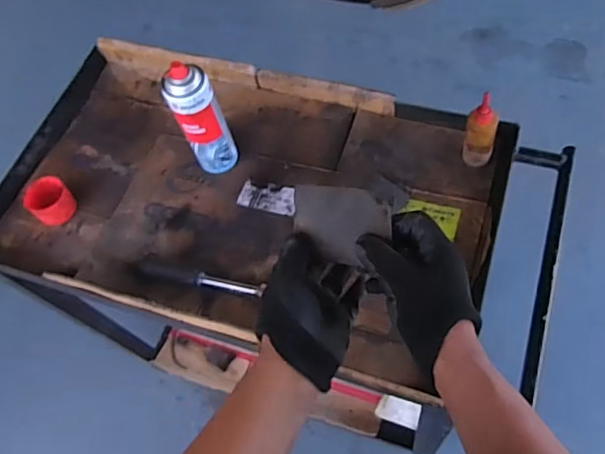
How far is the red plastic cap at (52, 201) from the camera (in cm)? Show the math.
Edge pixels: (21, 201), (76, 201)
Physical span ≈ 9.1 cm
Apparent span = 76 - 21 = 55 px
Focal length ≈ 540 px
Distance from the camera = focal length · physical span / apparent span = 540 · 9.1 / 55 = 89.3 cm
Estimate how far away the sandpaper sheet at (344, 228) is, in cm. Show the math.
Edge pixels: (294, 228), (390, 228)
Physical span ≈ 8.8 cm
Apparent span = 390 - 294 = 96 px
Distance from the camera = focal length · physical span / apparent span = 540 · 8.8 / 96 = 49.5 cm
